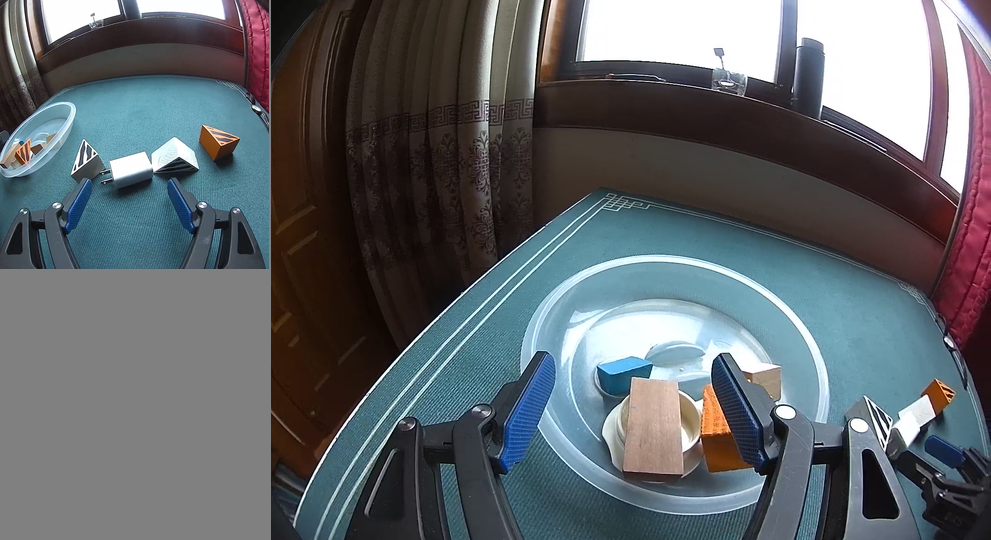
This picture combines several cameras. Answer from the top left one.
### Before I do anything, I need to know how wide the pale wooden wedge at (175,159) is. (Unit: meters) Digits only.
0.040

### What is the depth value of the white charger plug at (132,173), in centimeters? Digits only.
12.5

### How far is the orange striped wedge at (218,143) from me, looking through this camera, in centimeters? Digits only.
12.1

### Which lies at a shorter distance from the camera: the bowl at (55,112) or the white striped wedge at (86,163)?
white striped wedge

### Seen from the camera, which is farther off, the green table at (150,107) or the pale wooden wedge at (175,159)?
green table

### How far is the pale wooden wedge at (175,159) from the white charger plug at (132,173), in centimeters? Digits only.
4.6

